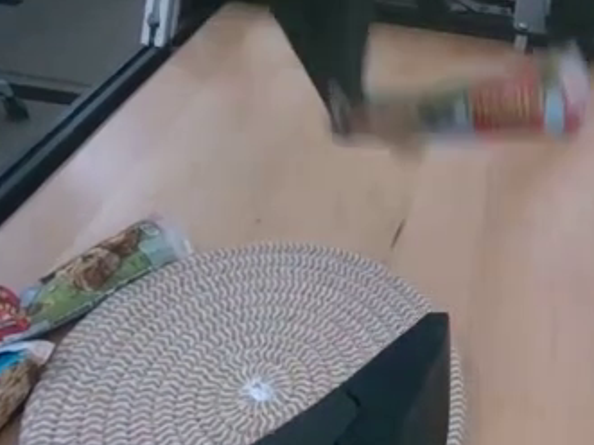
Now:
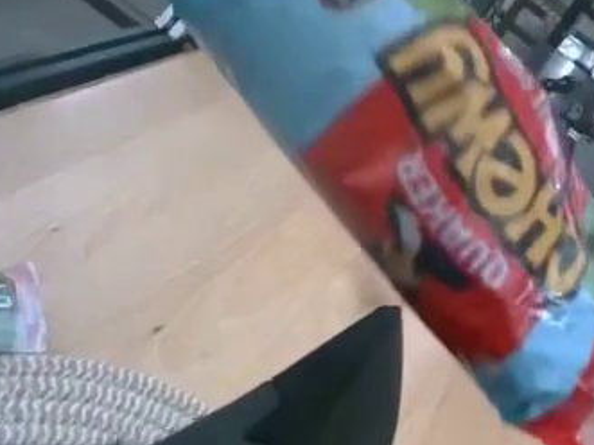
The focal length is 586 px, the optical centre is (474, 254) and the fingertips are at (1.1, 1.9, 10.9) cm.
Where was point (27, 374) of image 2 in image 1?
[193, 265]
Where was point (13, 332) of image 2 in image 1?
[170, 247]
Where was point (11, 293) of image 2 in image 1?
[156, 226]
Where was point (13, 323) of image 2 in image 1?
[167, 242]
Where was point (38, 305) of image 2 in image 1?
[176, 229]
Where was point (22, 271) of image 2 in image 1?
[155, 215]
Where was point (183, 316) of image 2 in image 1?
[270, 205]
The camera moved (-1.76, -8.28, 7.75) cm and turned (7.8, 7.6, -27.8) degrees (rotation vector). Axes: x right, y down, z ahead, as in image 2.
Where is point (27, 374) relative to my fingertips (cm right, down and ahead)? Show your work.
In image 1: (193, 265)
Lens distortion: small
With the camera's turn undone = (193, 265) rotated by (-7.8, -7.6, 27.8) degrees = (105, 184)
Disparity in y = 184 − 374 = -190 px
Pixels from centre = 184 − 254 = -70 px
Depth = (focal length × move down − pixels from centre × move ahead) / disparity = (586 × (-8.28) − (-70) × 7.75) / (-190) = (-4852.08 − (-542.5)) / (-190) = -4309.58 / (-190) = 22.7 cm
Right of the camera ≈ -17.5 cm
Down from the camera ≈ 4.7 cm
Offset = (right, down, depth) − fingertips = (-17.5, 4.7, 22.7) − (1.1, 1.9, 10.9) = (-18.6, 2.8, 11.8) cm
Between the fingers? no
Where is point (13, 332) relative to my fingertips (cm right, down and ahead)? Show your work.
In image 1: (170, 247)
Lens distortion: small
With the camera's turn undone = (170, 247) rotated by (-7.8, -7.6, 27.8) degrees = (93, 156)
Disparity in y = 156 − 332 = -176 px
Pixels from centre = 156 − 254 = -98 px
Depth = (focal length × move down − pixels from centre × move ahead) / disparity = (586 × (-8.28) − (-98) × 7.75) / (-176) = (-4852.08 − (-759.5)) / (-176) = -4092.58 / (-176) = 23.3 cm
Right of the camera ≈ -18.6 cm
Down from the camera ≈ 3.2 cm
Offset = (right, down, depth) − fingertips = (-18.6, 3.2, 23.3) − (1.1, 1.9, 10.9) = (-19.7, 1.3, 12.4) cm
Between the fingers? no
